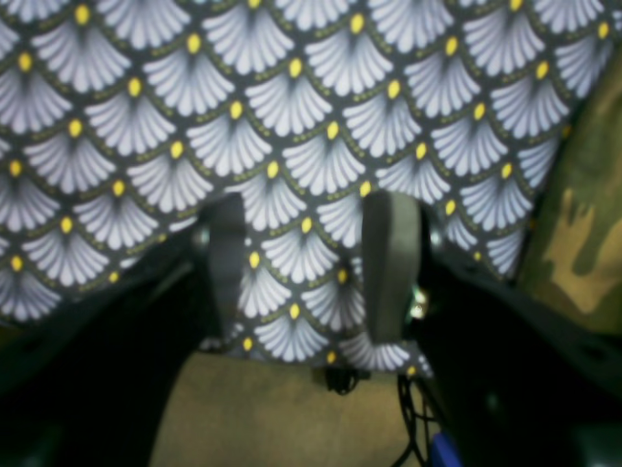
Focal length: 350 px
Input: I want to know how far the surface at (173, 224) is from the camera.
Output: 14.6 cm
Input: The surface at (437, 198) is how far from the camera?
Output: 14.9 cm
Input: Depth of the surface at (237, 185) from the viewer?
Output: 14.3 cm
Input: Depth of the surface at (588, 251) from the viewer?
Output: 14.4 cm
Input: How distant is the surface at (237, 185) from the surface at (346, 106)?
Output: 5.3 cm
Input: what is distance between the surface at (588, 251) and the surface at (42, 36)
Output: 22.9 cm
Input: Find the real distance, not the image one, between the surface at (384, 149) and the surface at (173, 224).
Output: 9.2 cm
